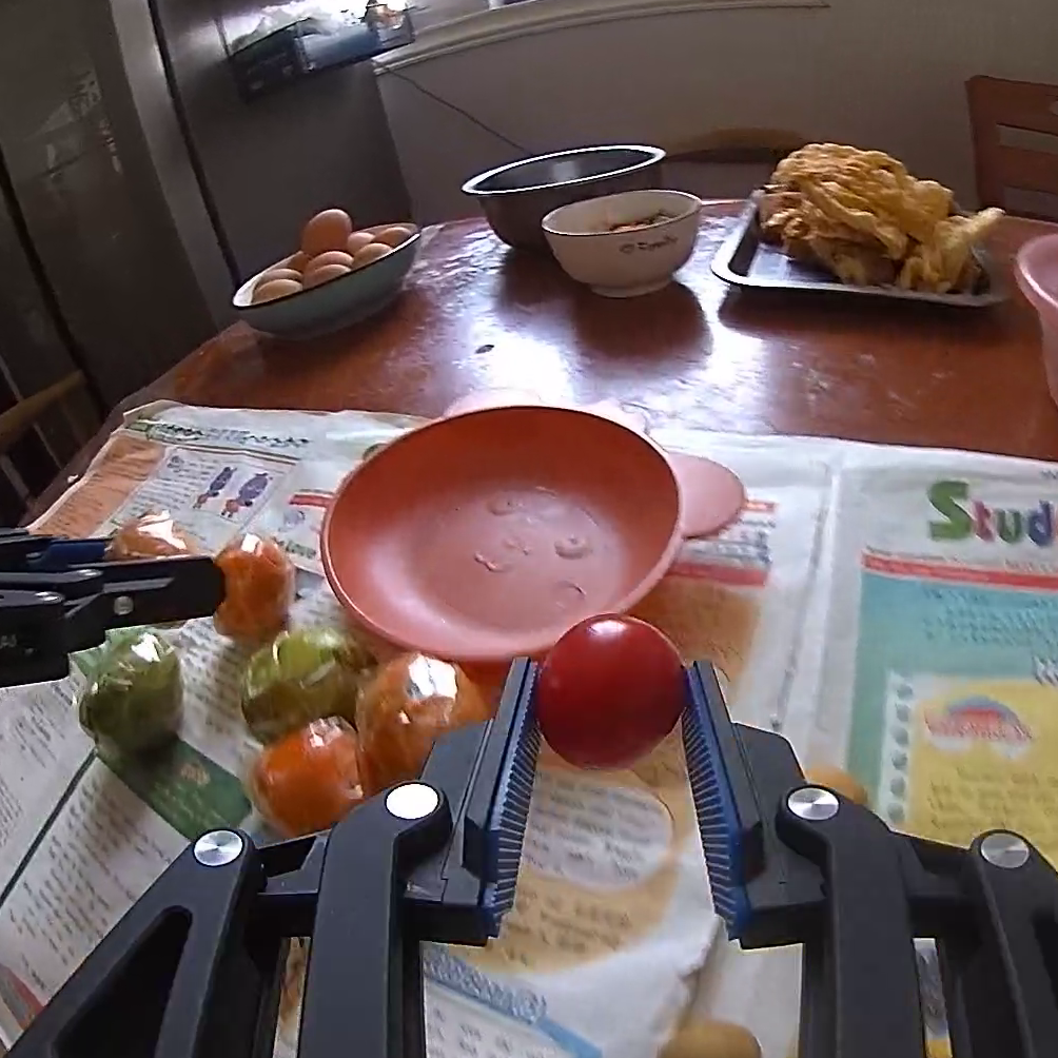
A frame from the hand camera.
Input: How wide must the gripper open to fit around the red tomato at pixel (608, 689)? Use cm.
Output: About 2.7 cm
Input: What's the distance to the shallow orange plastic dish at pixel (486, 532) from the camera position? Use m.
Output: About 0.271 m
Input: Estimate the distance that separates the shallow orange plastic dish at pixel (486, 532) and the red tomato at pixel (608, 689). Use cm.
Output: About 17.1 cm
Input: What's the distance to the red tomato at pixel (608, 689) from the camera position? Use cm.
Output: About 11.0 cm
